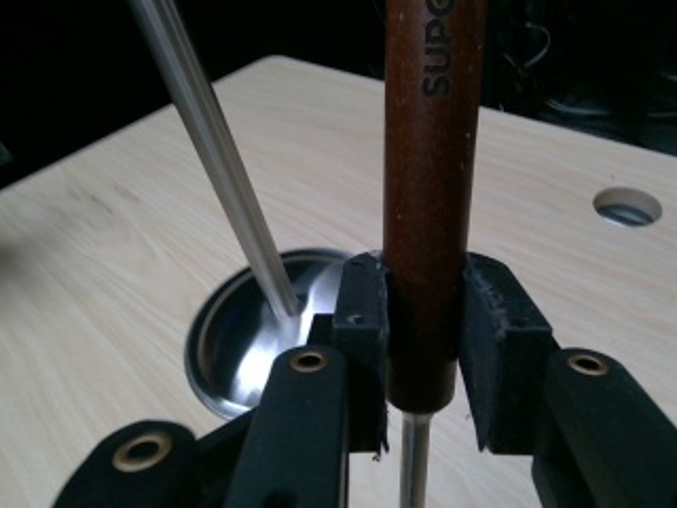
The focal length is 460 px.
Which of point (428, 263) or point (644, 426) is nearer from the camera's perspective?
point (644, 426)

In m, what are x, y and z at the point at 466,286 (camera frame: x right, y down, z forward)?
(0.024, 0.006, 0.085)

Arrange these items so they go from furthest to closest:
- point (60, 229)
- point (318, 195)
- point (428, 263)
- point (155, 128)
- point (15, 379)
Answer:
point (155, 128)
point (60, 229)
point (318, 195)
point (15, 379)
point (428, 263)

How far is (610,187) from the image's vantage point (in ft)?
1.174

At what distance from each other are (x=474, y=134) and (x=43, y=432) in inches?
13.19

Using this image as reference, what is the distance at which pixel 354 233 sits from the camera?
37.9 centimetres

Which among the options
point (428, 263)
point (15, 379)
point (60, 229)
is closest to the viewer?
point (428, 263)

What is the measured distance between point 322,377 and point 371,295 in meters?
0.020

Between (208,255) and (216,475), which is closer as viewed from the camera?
(216,475)

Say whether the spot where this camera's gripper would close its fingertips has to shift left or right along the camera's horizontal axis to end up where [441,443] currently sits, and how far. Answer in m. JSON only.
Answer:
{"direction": "right", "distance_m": 0.038}

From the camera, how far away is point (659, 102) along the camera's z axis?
1.535 meters

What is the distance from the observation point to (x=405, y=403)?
9.5cm

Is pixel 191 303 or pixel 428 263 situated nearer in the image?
pixel 428 263

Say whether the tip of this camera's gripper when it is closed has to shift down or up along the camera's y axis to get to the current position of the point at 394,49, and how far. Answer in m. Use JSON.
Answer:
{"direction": "up", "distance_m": 0.040}

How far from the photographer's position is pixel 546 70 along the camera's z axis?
151.4cm

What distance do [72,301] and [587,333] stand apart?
1.263 ft

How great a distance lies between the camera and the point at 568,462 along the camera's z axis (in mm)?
63

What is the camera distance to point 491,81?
133.7 centimetres

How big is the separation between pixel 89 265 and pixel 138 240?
0.145 feet

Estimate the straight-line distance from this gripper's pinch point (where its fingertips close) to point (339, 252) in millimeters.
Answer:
251

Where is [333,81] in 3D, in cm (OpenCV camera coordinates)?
(-0.6, -22.2, 59.2)

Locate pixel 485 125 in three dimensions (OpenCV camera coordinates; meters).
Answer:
(0.149, -0.130, 0.454)

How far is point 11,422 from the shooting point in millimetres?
315

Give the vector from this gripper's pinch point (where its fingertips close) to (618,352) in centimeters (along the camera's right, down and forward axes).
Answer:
(14.9, 5.2, 14.8)

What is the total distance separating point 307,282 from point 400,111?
0.899 feet

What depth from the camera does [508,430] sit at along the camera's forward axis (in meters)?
0.073
